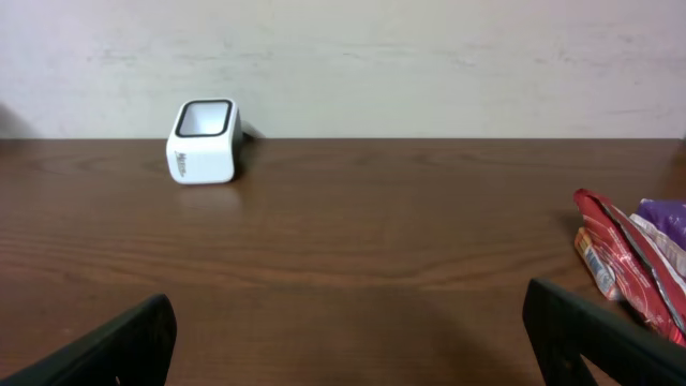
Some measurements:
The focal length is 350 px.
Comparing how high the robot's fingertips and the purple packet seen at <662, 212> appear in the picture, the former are lower.
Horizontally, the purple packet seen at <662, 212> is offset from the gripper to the right.
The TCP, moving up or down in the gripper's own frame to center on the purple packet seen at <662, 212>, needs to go 8 centimeters down.
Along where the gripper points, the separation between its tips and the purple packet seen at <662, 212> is 22 centimeters.
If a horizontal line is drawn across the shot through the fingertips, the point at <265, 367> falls below it.
